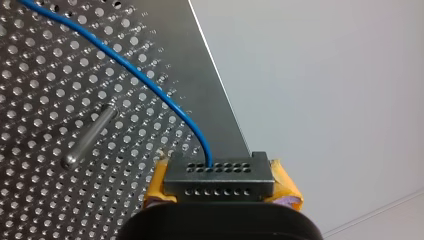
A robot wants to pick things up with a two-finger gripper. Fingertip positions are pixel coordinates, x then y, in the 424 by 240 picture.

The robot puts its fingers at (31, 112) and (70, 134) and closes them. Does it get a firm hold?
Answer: No

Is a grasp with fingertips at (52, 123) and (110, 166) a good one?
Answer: Yes

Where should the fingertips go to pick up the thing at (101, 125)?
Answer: [[61, 137], [96, 160]]

